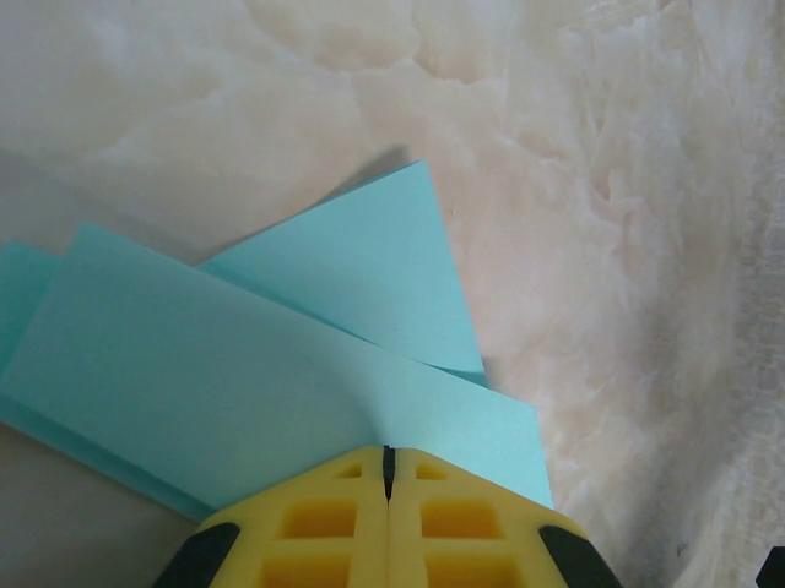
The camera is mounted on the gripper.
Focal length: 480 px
What offset, measured in the gripper's frame, separates the fingertips from the paper plane located at (245, 366) (cm)? Use signs: + is right and up and forward.
-2.2, 2.9, -0.6

